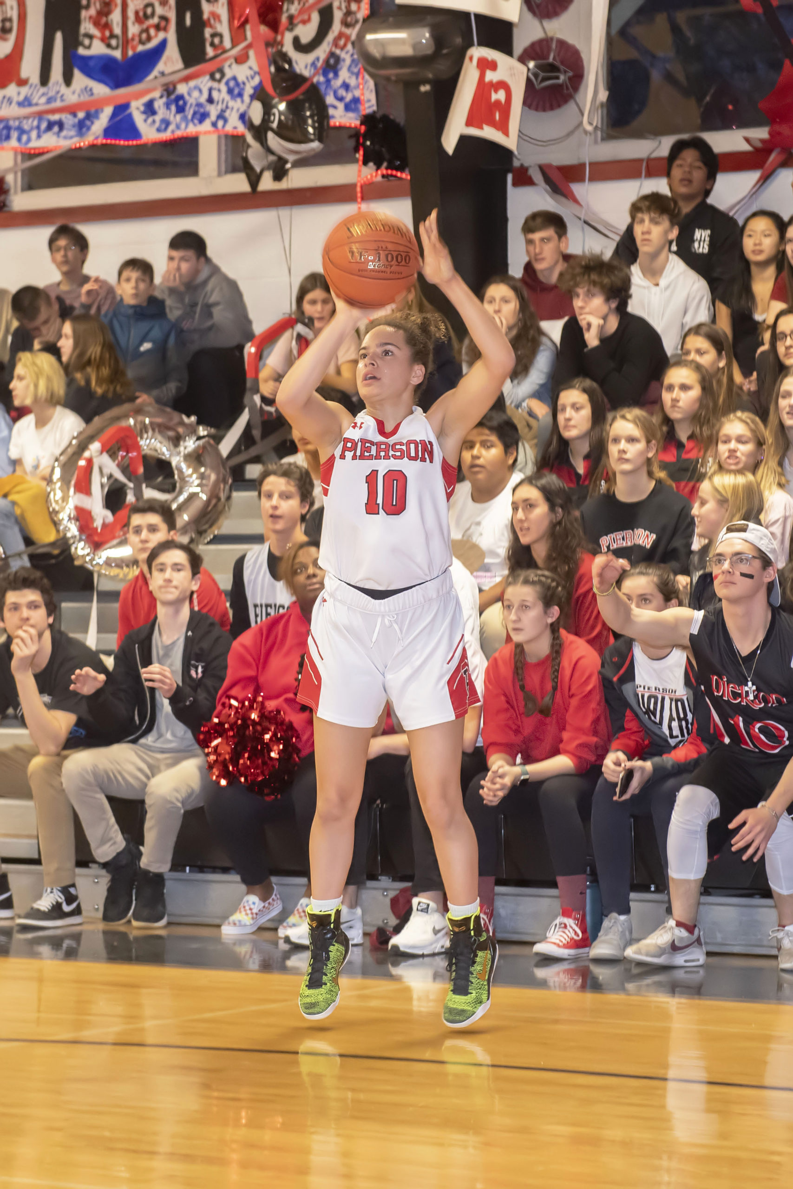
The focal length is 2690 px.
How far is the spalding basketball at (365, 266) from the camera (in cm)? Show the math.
Edges: (322, 261), (420, 261)
Real size ≈ 24.5 cm
Size in pixels = 420 - 322 = 98 px
Distance from the camera = focal length * real size / size in pixels = 2690 * 24.5 / 98 = 672.5 cm
